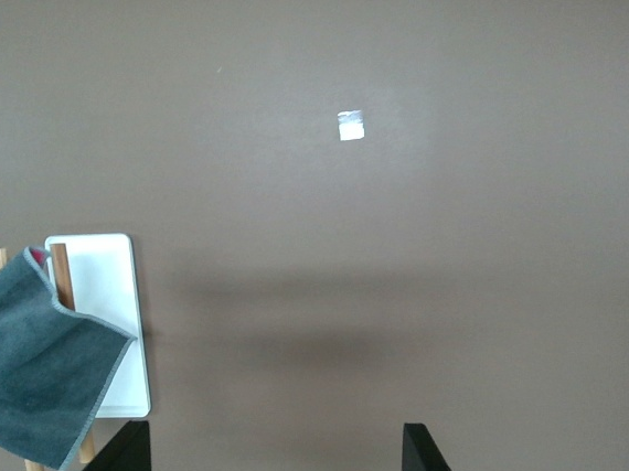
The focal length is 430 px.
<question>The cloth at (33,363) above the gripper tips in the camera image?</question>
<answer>Yes.</answer>
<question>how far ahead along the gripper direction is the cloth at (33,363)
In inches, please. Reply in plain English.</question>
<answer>The cloth at (33,363): 9.7 in.</answer>
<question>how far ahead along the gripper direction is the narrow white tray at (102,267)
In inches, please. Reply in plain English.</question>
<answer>The narrow white tray at (102,267): 14.6 in.</answer>
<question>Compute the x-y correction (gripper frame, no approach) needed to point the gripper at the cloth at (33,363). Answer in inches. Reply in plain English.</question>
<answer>The alignment correction needed for the cloth at (33,363) in the end effector's frame is 10.1 in to the left and 2.0 in down.</answer>
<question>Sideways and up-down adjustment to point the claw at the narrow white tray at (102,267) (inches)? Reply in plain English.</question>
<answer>The offset is 9.6 in to the left and 1.3 in up.</answer>
